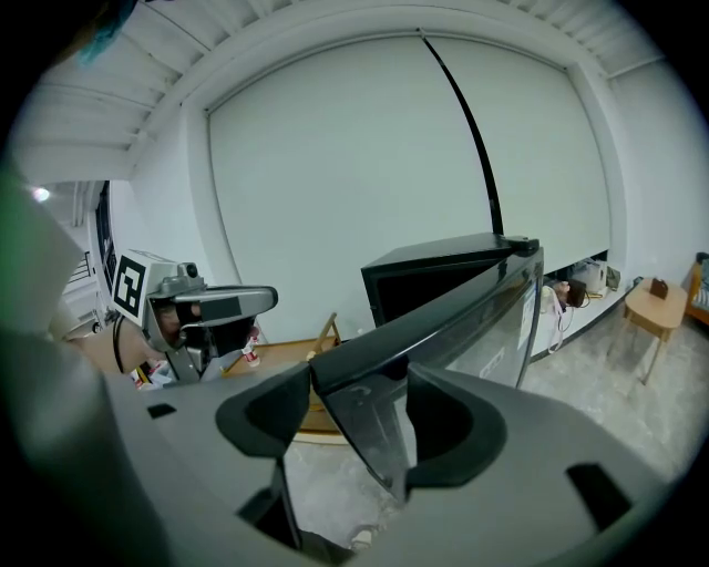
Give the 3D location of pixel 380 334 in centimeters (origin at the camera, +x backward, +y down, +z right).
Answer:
(-11.0, 3.5, 1.5)

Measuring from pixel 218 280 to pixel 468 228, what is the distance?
1.58 metres

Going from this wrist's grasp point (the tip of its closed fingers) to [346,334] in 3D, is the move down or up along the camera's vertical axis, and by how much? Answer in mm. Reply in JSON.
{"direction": "down", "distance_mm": 303}

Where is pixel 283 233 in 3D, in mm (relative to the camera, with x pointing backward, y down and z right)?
(-948, -306, -460)

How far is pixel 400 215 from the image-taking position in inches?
34.56

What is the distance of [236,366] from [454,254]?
122.3 centimetres

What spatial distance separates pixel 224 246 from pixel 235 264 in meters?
0.15

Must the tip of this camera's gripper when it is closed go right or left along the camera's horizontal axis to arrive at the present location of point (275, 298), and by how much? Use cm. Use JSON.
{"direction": "left", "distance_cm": 8.6}

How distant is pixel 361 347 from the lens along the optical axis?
104 millimetres

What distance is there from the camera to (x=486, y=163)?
722mm

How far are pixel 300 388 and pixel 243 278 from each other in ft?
4.12

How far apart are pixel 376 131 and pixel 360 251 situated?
28.04 inches

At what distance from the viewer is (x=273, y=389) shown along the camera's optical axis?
5.9 centimetres

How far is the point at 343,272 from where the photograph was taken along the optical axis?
99.0 centimetres

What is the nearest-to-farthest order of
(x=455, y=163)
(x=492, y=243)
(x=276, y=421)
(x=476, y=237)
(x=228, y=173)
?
(x=276, y=421) < (x=492, y=243) < (x=476, y=237) < (x=455, y=163) < (x=228, y=173)

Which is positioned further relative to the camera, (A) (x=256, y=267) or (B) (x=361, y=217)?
(A) (x=256, y=267)

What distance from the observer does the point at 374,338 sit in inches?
4.25

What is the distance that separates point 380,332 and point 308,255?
942mm

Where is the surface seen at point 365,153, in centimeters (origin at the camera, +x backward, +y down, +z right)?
(-79.0, -72.1, 3.7)

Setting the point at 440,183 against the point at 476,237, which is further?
the point at 440,183

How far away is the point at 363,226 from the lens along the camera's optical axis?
0.91m

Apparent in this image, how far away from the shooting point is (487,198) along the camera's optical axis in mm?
802

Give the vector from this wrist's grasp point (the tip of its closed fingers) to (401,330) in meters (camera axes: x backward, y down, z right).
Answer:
(-0.003, -0.021, 0.036)

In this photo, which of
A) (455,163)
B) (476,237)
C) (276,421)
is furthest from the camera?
(455,163)

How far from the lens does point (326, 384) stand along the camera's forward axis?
0.08 m

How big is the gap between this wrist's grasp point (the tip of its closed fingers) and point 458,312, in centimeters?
8.5

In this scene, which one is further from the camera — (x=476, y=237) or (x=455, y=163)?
(x=455, y=163)
